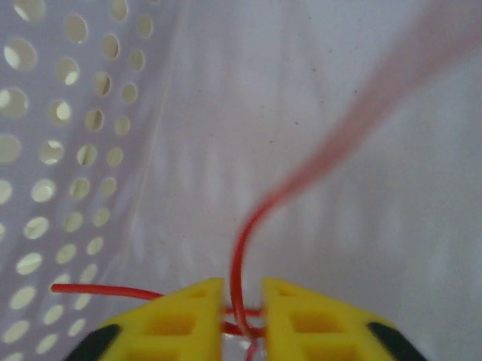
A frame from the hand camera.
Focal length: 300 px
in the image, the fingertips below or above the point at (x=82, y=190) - Below
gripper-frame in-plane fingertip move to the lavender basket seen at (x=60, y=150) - Left: 67 mm, then up: 35 mm
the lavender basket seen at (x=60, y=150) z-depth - 108 mm
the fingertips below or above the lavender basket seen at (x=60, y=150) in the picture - Below
